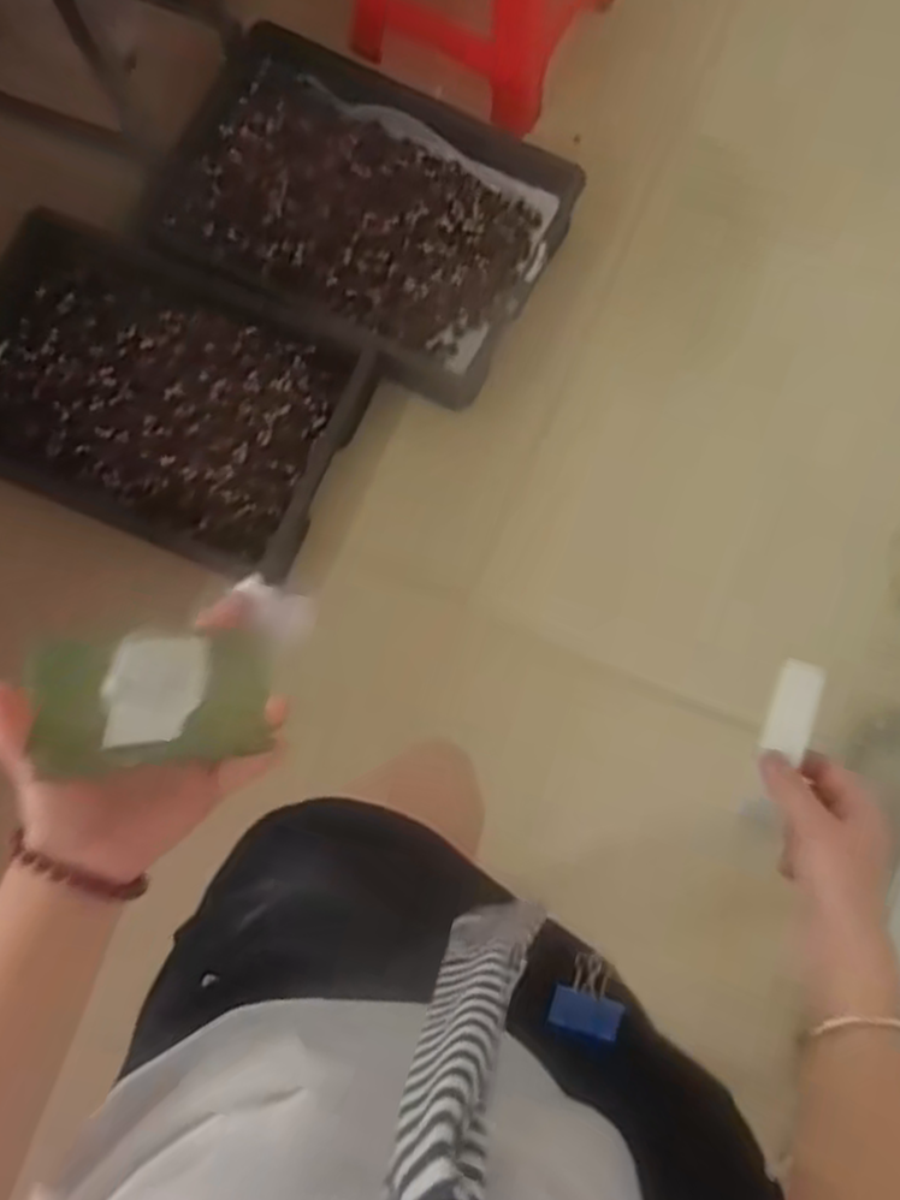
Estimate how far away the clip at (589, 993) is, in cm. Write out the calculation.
Opposite edges: (596, 952), (571, 1035)
Physical size ≈ 5.0 cm
Size in pixels = √((596 - 571)² + (1035 - 952)²) = 87 px
Focal length ≈ 930 px
Distance from the camera = focal length × physical size / size in pixels = 930 × 5.0 / 87 = 53.4 cm
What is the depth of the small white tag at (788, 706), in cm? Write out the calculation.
Opposite edges: (806, 663), (780, 755)
Physical size ≈ 5.8 cm
Size in pixels = √((806 - 780)² + (755 - 663)²) = 96 px
Distance from the camera = focal length × physical size / size in pixels = 930 × 5.8 / 96 = 56.2 cm
